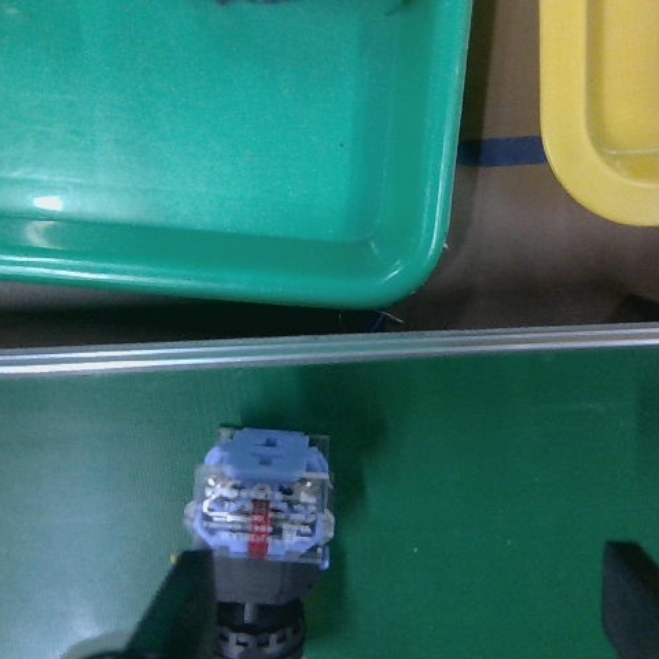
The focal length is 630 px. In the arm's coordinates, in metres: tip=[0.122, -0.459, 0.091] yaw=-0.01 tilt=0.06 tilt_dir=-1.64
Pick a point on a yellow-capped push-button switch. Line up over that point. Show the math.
Yellow-capped push-button switch: at (260, 510)
Where the gripper would land: (399, 519)
Gap right in the picture ≈ -0.036 m
Gap up in the picture ≈ 0.014 m
Picture right, in the arm's axes = (cos(yaw), sin(yaw)) = (cos(-0.01), sin(-0.01)) = (1.000, -0.010)
Picture up, in the arm's axes = (-sin(yaw), cos(yaw)) = (0.010, 1.000)
Move = gap right × picture right + gap up × picture up = -0.036 × (1.000, -0.010) + 0.014 × (0.010, 1.000) = (-0.036, 0.014) m
New position = tip + move = (0.122, -0.459) + (-0.036, 0.014) = (0.086, -0.445) m
Distance to move = √((-0.036)² + 0.014²) = 0.039 m
Lined up to begin with (within 0.02 m)? 0.039 ≥ 0.02, so no
